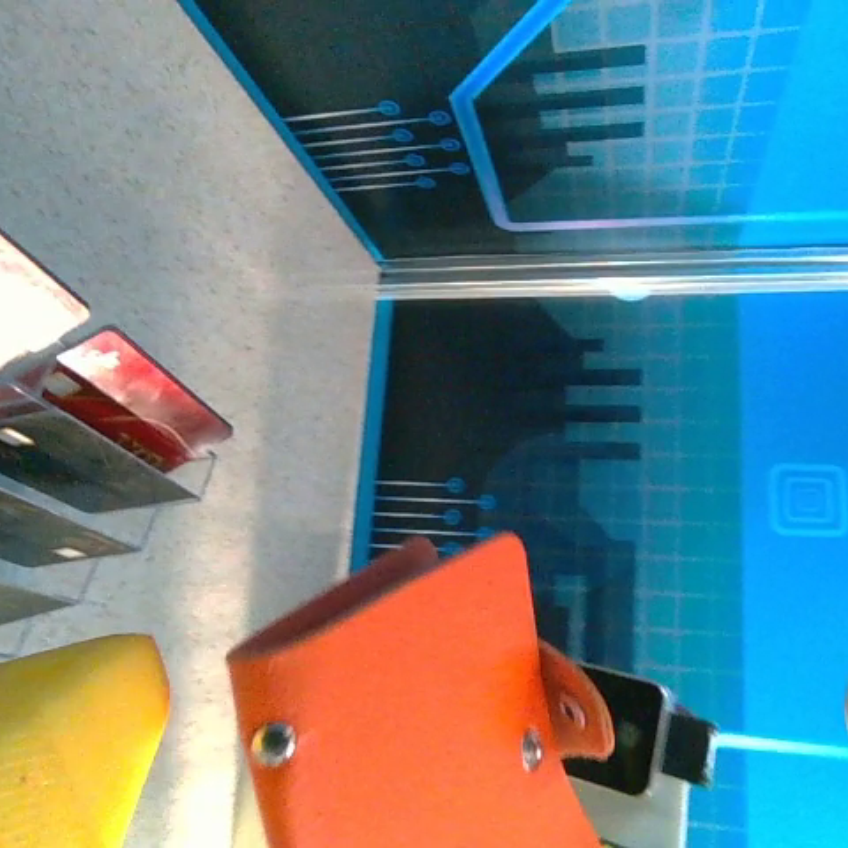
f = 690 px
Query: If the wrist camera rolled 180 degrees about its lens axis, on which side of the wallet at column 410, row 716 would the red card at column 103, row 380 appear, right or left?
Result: right
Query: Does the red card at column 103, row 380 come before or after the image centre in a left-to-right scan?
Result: before
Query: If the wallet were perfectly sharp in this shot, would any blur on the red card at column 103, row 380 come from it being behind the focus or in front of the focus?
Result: behind the focus
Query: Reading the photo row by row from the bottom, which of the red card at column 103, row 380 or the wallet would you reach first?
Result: the wallet
